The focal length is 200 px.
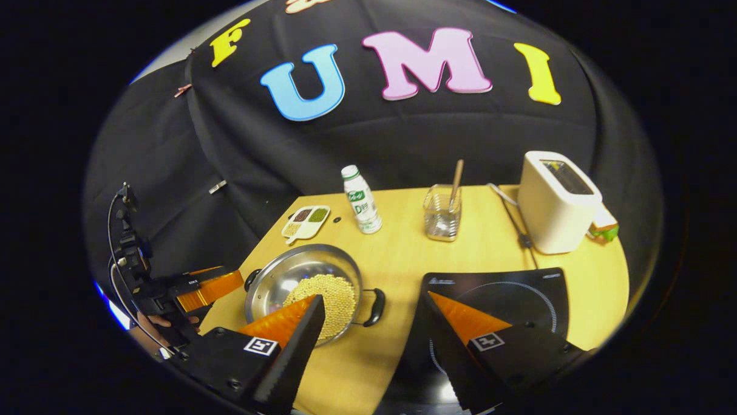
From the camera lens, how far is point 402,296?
0.349 metres

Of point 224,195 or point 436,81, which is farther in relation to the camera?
point 224,195

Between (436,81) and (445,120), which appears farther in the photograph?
(445,120)

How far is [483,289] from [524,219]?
0.275m

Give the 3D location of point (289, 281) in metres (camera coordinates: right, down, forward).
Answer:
(-0.206, 0.215, 0.440)

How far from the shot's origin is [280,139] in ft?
2.395

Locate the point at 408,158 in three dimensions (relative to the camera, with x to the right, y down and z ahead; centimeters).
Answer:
(15.2, -21.2, 71.3)

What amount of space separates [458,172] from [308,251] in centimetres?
43.1

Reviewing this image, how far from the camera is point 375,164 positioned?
0.760 metres

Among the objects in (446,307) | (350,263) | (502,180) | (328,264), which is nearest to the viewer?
(446,307)

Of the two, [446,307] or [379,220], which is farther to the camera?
[379,220]

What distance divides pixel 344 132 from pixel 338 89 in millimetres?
193

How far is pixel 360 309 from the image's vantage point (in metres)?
0.339

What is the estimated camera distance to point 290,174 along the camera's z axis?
846 mm

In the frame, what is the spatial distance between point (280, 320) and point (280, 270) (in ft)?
1.328

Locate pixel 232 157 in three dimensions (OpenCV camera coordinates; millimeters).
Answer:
(-716, -305, 808)

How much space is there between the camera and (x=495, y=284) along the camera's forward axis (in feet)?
0.805

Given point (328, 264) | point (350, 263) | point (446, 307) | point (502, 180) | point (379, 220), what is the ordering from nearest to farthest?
1. point (446, 307)
2. point (350, 263)
3. point (328, 264)
4. point (379, 220)
5. point (502, 180)

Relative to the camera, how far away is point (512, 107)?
454mm

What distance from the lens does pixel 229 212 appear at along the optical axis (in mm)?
973

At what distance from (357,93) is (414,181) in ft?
1.476

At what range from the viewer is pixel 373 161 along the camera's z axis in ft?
2.473

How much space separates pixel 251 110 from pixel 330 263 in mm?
796
